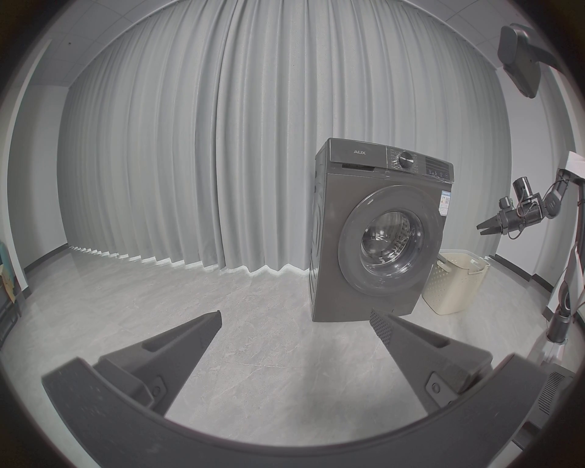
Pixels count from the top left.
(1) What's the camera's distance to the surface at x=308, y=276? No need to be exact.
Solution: 1183 mm
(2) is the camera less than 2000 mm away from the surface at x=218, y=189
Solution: yes
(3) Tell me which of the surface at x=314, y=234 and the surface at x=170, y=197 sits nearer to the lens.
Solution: the surface at x=314, y=234
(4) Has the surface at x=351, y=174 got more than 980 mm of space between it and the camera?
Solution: no
